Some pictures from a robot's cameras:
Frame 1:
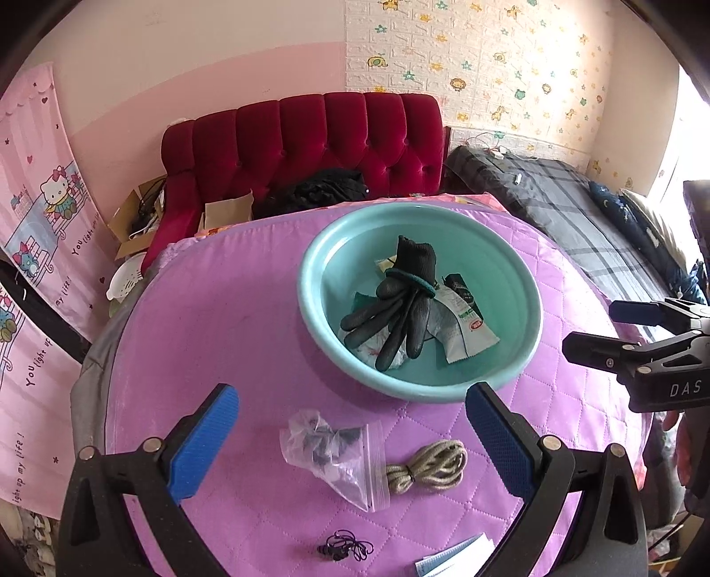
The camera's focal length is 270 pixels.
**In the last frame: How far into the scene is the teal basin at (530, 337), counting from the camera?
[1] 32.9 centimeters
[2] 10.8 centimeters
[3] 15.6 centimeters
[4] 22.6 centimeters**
4

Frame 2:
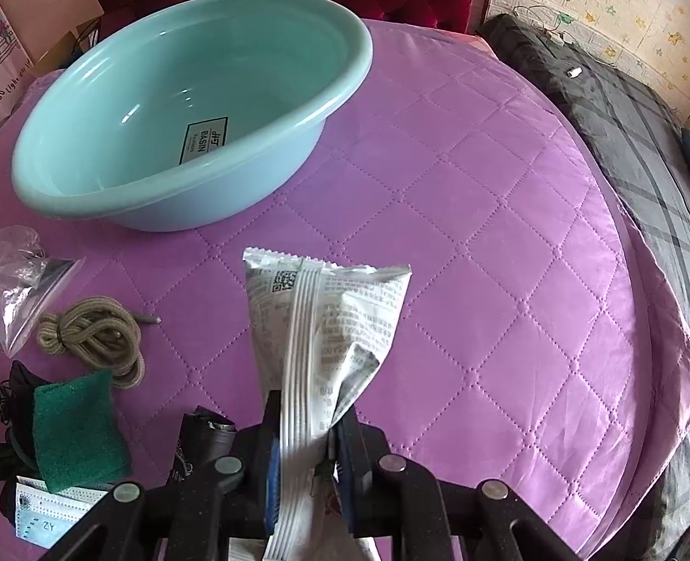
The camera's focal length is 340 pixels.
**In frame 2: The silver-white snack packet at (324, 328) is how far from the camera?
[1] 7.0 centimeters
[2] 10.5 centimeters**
2

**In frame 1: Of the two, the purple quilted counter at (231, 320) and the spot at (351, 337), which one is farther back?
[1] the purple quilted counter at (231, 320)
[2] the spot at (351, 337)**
1

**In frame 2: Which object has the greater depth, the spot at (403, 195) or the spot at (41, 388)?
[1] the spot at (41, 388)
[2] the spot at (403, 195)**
2

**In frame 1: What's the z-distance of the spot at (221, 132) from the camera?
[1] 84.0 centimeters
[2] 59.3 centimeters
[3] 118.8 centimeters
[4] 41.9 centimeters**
1

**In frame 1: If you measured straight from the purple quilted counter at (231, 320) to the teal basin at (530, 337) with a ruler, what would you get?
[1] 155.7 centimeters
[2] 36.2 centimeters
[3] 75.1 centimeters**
2

